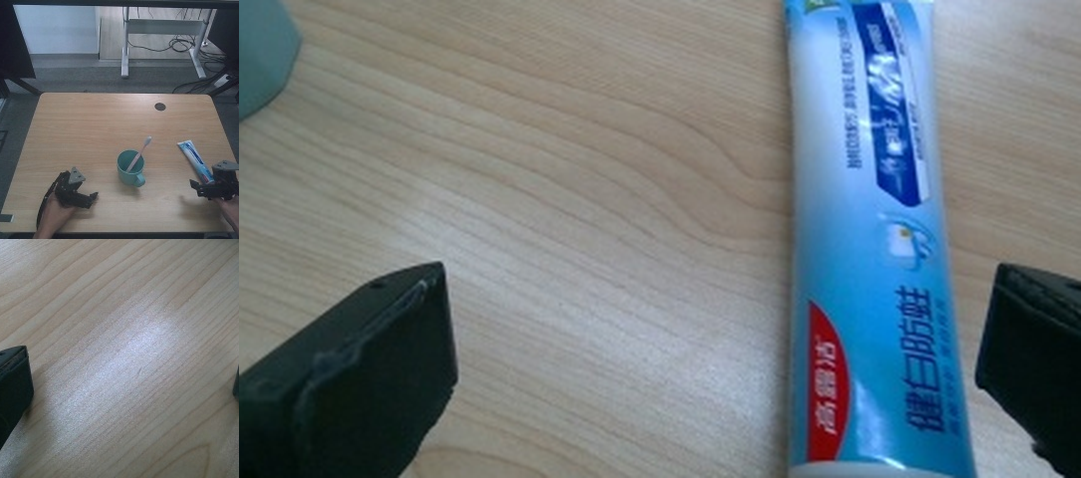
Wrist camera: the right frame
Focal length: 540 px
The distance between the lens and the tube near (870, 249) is 5.0 inches.
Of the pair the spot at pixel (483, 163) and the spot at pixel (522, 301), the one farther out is the spot at pixel (483, 163).
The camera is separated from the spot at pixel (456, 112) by 7.9 inches.
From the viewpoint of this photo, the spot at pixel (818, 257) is 5.3 inches away.
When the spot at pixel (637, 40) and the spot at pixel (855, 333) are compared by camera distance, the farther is the spot at pixel (637, 40).
